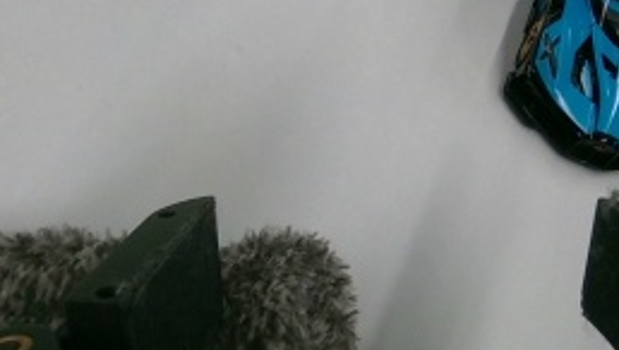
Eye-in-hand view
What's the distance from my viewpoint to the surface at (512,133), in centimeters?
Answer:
17.4 centimeters.
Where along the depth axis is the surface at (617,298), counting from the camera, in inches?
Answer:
3.4 inches.
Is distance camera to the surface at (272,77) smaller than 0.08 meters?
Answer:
No.
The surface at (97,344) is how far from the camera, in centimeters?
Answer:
6.6 centimeters.
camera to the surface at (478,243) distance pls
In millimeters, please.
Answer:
159 millimeters.
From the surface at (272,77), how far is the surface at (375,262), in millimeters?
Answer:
70 millimeters.
